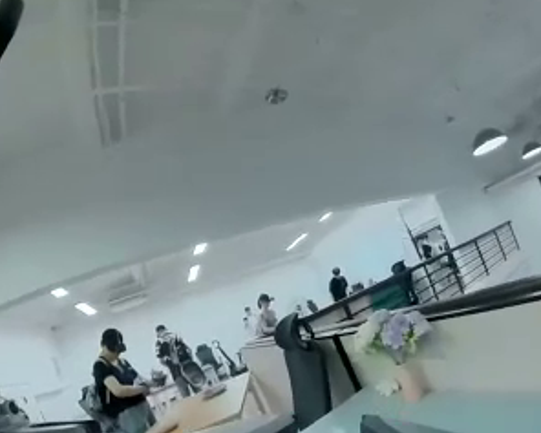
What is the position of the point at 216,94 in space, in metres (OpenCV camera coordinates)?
(-0.573, -1.263, 2.887)

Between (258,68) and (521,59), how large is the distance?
367.3cm

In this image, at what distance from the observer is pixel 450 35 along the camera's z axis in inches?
104.37

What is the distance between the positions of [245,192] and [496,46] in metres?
3.724

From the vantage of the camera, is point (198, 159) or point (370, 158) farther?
point (370, 158)

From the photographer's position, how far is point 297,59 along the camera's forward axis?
279.5cm

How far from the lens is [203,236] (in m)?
2.828

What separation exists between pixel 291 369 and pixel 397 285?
2.778 meters

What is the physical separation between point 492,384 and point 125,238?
9.182ft

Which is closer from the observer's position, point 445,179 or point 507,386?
point 507,386

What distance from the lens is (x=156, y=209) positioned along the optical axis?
2.683m

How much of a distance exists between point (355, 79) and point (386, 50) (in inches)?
19.43

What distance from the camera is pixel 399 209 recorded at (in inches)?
201.05

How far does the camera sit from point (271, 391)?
1978 mm

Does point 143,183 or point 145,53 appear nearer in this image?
point 145,53

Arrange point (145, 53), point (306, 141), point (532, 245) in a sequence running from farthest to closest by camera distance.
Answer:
point (532, 245), point (306, 141), point (145, 53)

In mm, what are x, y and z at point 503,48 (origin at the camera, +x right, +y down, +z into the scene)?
(2876, -2469, 2717)

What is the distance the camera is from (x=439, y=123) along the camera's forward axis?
13.196 ft

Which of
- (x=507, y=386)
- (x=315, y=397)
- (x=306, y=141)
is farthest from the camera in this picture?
(x=306, y=141)

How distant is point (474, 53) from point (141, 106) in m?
3.912

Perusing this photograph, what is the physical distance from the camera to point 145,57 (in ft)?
7.538

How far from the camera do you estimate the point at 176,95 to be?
2.735m

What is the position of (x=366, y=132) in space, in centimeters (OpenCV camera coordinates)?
(131.6, -124.1, 380.4)
